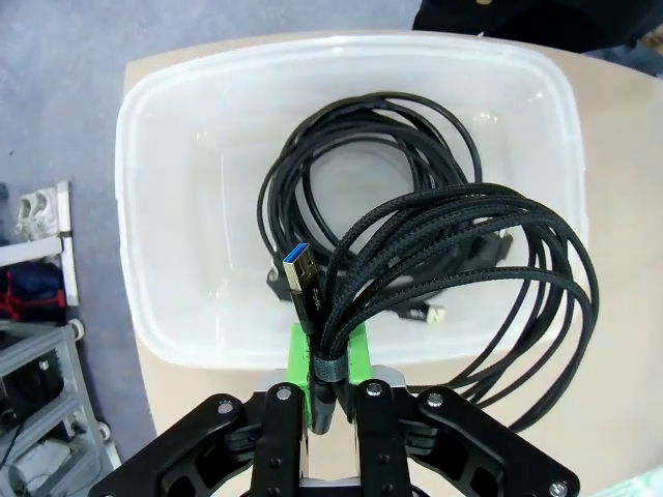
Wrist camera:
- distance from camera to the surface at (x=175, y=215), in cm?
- 31.2 cm
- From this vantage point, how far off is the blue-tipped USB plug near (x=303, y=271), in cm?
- 13.5 cm
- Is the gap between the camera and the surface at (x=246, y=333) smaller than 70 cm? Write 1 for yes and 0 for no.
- 1
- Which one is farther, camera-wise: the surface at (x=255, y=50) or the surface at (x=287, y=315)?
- the surface at (x=287, y=315)
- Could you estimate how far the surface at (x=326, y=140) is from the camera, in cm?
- 28.2 cm
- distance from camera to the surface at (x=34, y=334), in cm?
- 112.2 cm
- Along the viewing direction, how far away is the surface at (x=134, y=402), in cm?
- 135.5 cm
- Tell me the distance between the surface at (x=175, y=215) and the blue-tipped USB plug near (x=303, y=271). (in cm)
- 22.1 cm
